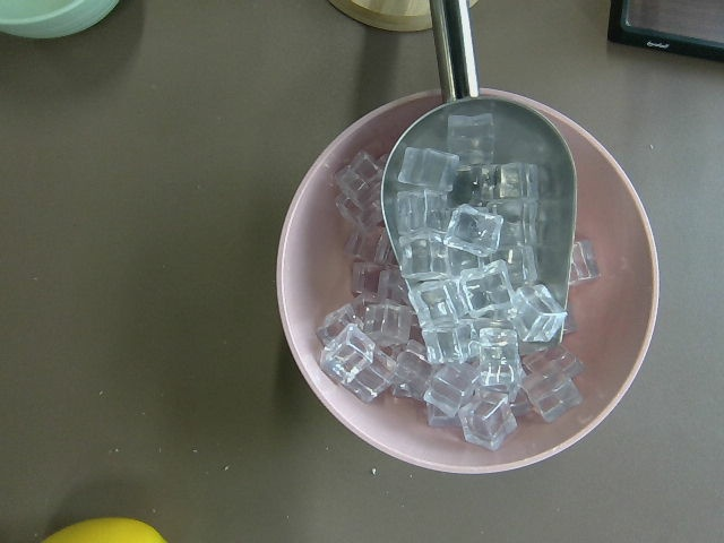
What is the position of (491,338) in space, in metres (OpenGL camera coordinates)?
(0.068, -0.037, -0.279)

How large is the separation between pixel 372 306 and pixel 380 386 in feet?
0.157

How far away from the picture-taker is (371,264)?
34.2 cm

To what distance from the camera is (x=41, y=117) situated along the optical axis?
1.194 feet

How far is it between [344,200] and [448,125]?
0.078 m

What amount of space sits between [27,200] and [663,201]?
0.451 m

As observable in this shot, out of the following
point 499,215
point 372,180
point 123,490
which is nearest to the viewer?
point 499,215

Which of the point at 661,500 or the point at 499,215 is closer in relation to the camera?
the point at 499,215

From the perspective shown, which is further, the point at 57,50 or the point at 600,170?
the point at 57,50

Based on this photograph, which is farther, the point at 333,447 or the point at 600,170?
the point at 333,447

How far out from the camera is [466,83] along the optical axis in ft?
0.843

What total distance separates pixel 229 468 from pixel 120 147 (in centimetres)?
23.4

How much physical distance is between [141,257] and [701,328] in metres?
0.401

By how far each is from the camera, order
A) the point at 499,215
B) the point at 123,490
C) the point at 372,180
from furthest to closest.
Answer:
1. the point at 123,490
2. the point at 372,180
3. the point at 499,215

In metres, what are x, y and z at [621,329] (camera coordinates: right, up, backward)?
(0.145, -0.034, -0.293)

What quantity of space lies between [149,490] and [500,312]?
25.9 cm

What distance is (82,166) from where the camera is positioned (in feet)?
1.191

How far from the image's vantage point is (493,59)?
38.5 cm

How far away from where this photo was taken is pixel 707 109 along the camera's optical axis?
1.279 feet

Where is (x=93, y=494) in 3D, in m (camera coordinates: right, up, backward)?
(-0.179, -0.150, -0.346)

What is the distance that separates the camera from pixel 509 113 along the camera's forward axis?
0.888ft

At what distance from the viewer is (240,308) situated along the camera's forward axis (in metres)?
0.361

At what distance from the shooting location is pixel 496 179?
285 millimetres
